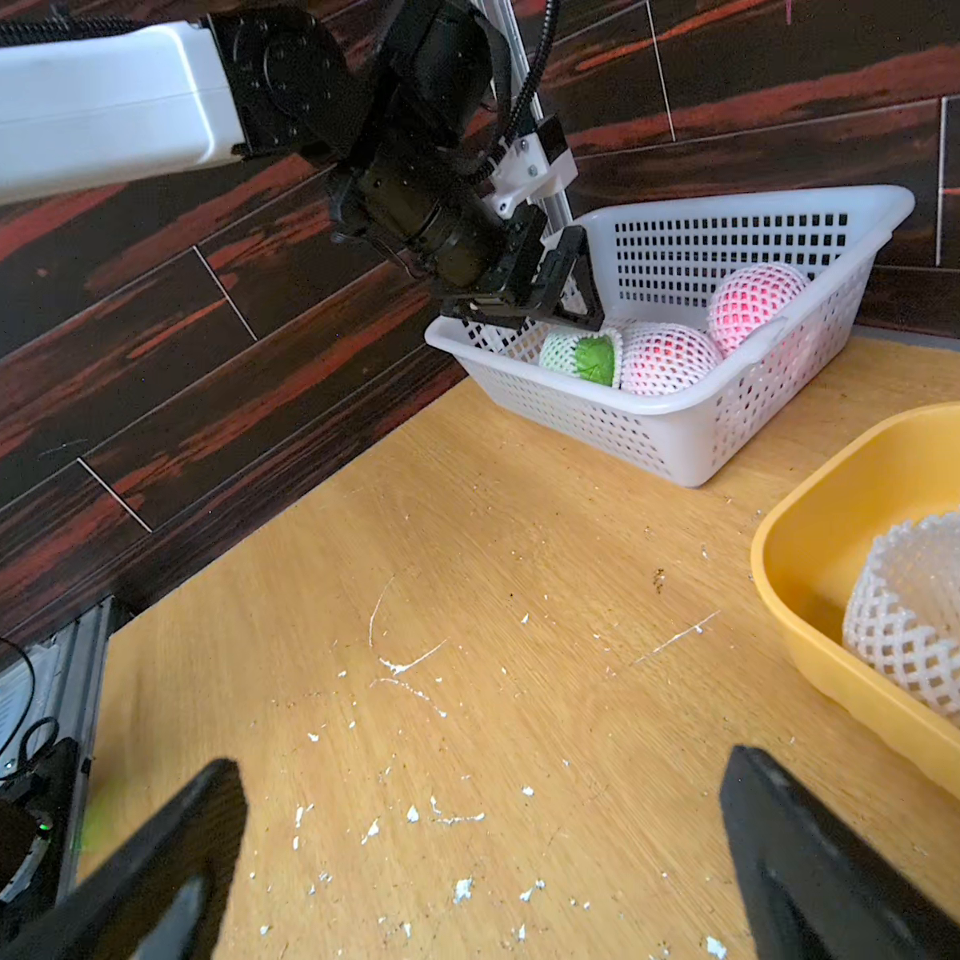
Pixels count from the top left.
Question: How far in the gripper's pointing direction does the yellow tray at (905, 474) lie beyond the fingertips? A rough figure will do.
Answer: The approach depth from the fingertips to the yellow tray at (905, 474) is about 0.20 m.

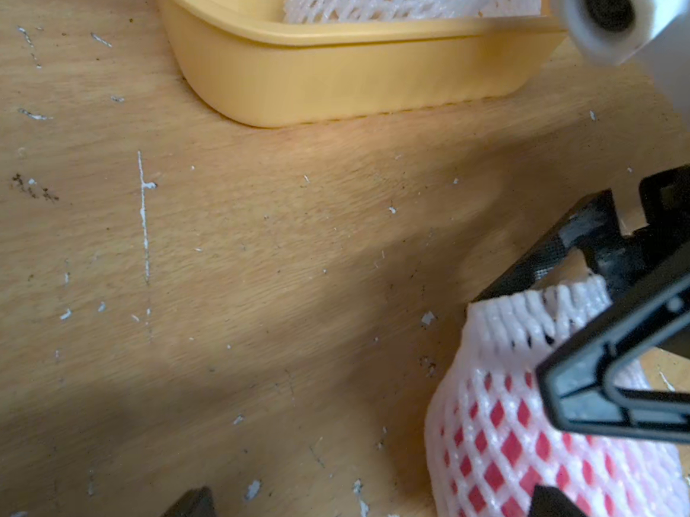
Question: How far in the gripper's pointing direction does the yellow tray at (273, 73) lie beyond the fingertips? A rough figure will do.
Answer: The approach depth from the fingertips to the yellow tray at (273, 73) is about 0.12 m.

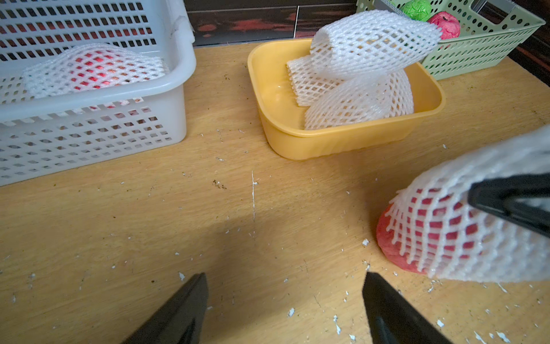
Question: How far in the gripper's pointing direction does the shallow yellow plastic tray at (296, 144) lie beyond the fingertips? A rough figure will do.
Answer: The approach depth from the fingertips to the shallow yellow plastic tray at (296, 144) is about 0.14 m.

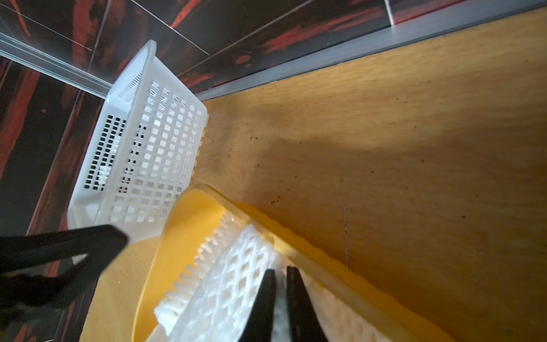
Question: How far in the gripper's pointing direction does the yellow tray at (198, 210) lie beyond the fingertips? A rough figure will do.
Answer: The approach depth from the fingertips to the yellow tray at (198, 210) is about 0.09 m.

